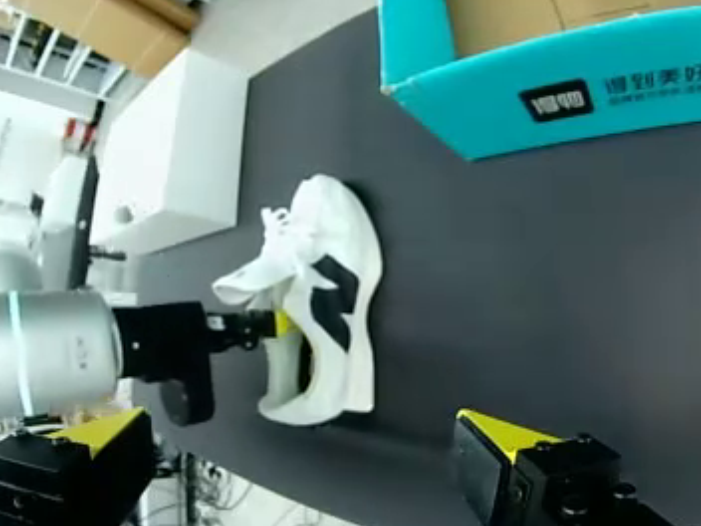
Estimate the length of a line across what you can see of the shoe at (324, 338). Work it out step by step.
Actual span ≈ 24.2 cm
Edge pixels: (276, 212), (353, 411)
Span in pixels = √((353 − 276)² + (411 − 212)²) = 213 px
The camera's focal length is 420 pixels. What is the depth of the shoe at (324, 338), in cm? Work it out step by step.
Distance from the camera = focal length × actual span / span in pixels = 420 × 24.2 / 213 = 47.7 cm
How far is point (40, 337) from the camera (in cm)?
25.0
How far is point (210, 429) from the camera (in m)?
0.67
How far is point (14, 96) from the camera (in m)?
3.94
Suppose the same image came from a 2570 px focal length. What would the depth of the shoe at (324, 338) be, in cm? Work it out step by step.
Distance from the camera = focal length × actual span / span in pixels = 2570 × 24.2 / 213 = 292.0 cm
